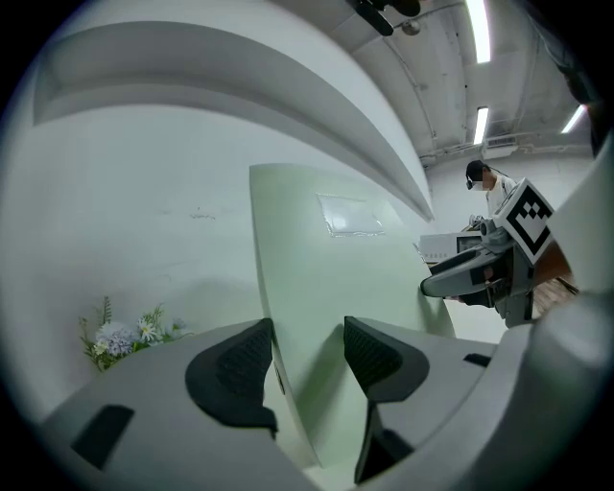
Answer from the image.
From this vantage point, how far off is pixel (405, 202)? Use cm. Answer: 131.8 cm.
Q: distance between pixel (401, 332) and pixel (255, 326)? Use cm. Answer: 9.6 cm.
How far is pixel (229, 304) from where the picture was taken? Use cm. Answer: 26.7 cm.
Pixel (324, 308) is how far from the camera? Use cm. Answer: 11.1 cm.
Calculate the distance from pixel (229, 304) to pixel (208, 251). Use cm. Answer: 11.6 cm.
